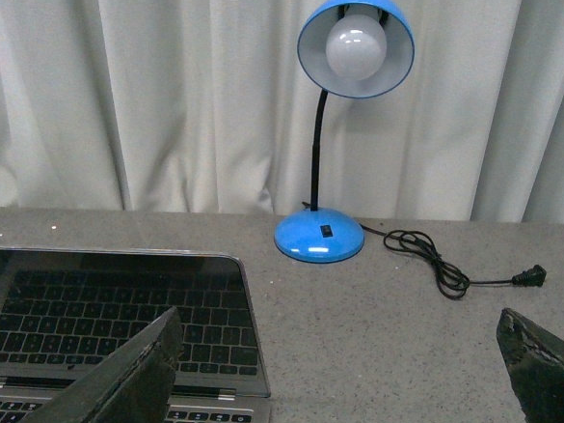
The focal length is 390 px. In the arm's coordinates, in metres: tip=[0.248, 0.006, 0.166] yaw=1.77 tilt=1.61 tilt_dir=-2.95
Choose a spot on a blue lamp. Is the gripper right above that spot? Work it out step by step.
Blue lamp: pixel (343, 53)
Where the gripper would land: below the picture
Offset right in the picture ~ 0.035 m
Offset up in the picture ~ 0.328 m
Picture right, in the arm's axes = (cos(yaw), sin(yaw)) = (cos(1.77), sin(1.77)) = (-0.198, 0.980)
Picture up, in the arm's axes = (-sin(yaw), cos(yaw)) = (-0.980, -0.198)
Move = offset right * picture right + offset up * picture up = 0.035 * (-0.198, 0.980) + 0.328 * (-0.980, -0.198) = (-0.328, -0.031) m
Goal = tip + move = (0.248, 0.006) + (-0.328, -0.031) = (-0.080, -0.025) m
Length of the move = sqrt((-0.328)**2 + (-0.031)**2) = 0.329 m
Lined up (within 0.02 m)? 0.329 >= 0.02, so no
